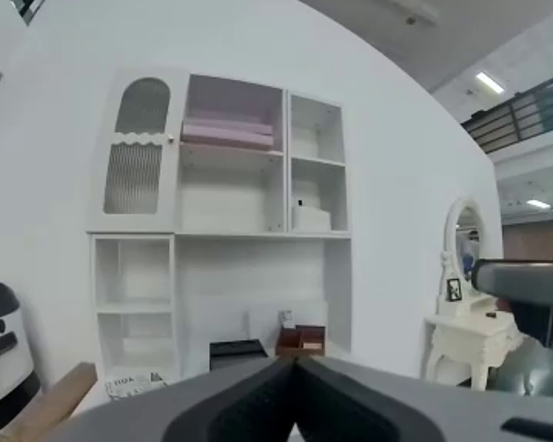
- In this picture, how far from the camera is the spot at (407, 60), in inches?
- Roughly 151.6 inches from the viewpoint.
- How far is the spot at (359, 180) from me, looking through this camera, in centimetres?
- Close to 128.1 centimetres.
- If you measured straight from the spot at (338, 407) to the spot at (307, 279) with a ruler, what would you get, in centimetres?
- Looks like 110.9 centimetres.
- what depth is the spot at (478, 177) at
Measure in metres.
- Approximately 1.744 metres.
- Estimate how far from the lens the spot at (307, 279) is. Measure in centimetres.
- Estimated at 114.3 centimetres.
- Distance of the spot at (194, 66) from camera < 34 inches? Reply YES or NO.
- NO
